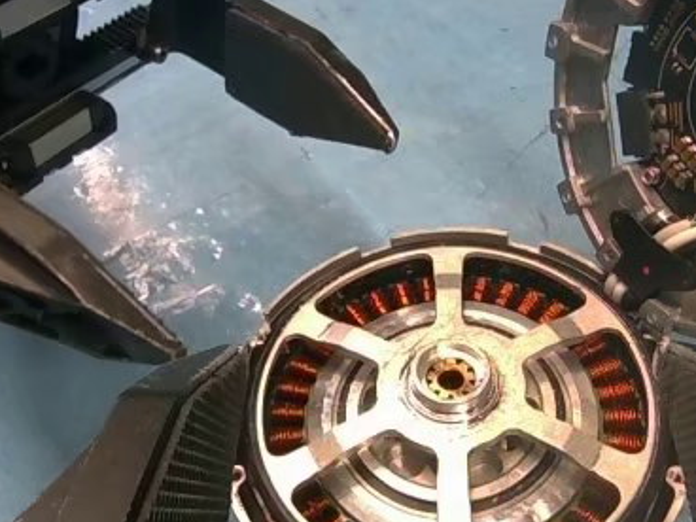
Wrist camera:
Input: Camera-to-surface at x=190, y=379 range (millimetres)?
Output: 87 mm.
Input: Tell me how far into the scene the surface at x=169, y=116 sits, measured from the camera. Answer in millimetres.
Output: 283 mm.
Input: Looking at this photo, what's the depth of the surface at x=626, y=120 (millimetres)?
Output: 156 mm.
